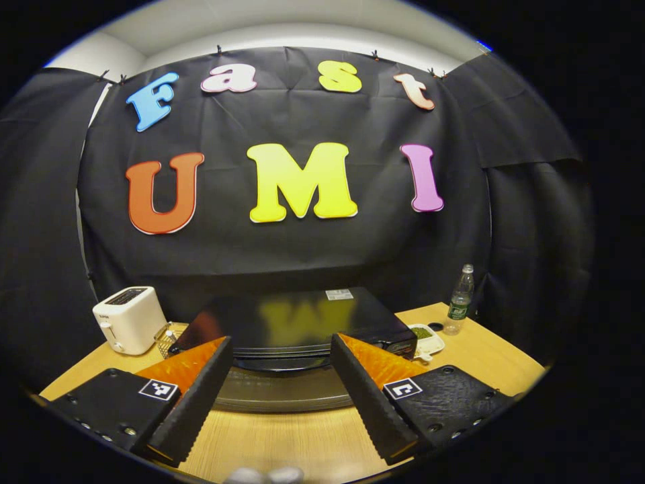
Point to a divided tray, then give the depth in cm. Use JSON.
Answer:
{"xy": [424, 336], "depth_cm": 42.0}

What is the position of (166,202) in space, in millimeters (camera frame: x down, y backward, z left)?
(-138, -497, 448)

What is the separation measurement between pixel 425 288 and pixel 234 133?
0.862m

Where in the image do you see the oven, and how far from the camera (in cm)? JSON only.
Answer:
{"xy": [293, 326], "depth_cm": 25.2}

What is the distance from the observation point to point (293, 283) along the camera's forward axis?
22.73 inches

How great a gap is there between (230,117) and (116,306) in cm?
68.2

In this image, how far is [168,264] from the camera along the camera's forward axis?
1.629 feet

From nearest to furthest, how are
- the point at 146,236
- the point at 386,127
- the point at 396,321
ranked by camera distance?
the point at 396,321
the point at 146,236
the point at 386,127

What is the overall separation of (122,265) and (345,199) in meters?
0.751

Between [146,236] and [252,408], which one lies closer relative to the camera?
[252,408]

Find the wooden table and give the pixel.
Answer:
(482, 353)

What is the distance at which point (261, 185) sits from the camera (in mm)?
557

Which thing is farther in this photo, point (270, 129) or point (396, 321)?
point (270, 129)

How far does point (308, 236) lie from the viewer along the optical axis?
58.6 centimetres

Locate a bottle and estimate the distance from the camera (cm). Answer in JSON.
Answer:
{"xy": [461, 289], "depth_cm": 40.7}

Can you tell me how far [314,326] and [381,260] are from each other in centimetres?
43.1

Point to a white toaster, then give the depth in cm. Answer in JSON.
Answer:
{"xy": [129, 319], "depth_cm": 28.1}

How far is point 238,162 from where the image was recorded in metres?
0.543

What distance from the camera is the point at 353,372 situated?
0.096 meters

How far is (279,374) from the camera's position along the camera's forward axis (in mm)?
178

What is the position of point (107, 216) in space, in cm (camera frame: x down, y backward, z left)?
(-10.8, -43.2, 69.5)

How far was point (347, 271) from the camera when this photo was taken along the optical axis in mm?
611
